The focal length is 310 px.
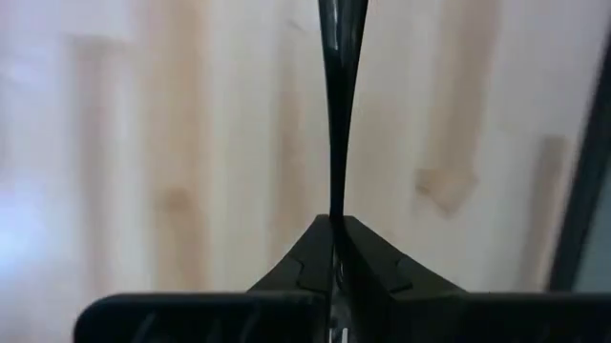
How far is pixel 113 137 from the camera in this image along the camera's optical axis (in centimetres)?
19.0

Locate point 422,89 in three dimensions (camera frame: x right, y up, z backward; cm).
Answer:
(6.7, 5.0, -18.1)

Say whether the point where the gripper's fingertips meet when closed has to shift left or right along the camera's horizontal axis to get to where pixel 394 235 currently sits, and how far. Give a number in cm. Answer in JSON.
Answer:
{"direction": "right", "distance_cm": 4.6}

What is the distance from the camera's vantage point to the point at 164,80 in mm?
182

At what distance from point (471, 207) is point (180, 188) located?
0.186 metres

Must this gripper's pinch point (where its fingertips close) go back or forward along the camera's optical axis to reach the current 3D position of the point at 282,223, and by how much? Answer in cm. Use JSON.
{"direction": "forward", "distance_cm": 9.1}

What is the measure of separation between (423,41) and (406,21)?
1.5cm

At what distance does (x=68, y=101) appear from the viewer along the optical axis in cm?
18.6

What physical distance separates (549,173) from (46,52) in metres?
0.313

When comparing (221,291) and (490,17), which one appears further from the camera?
(221,291)

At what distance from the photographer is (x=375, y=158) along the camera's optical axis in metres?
0.190

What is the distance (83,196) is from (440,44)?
240 mm

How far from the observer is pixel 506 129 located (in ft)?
0.607

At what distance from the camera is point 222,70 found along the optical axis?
0.592 feet

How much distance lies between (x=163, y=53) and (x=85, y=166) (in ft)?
0.289

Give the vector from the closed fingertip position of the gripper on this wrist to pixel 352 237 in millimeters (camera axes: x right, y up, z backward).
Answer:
(2, 2, 24)

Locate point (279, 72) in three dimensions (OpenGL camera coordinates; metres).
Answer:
(-0.017, 0.059, -0.180)

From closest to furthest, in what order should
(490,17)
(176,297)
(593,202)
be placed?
(176,297) < (490,17) < (593,202)

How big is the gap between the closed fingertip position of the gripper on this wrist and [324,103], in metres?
0.096

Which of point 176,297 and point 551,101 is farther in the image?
point 551,101

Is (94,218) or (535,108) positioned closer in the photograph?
(535,108)

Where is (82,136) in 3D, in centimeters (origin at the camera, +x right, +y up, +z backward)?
(-14.0, 2.4, -19.0)

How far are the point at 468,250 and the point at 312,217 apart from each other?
10.5cm

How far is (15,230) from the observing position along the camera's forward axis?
0.671 feet

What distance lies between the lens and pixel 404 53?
0.177 m

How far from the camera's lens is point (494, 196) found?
195mm

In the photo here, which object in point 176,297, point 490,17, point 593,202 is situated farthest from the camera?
point 593,202
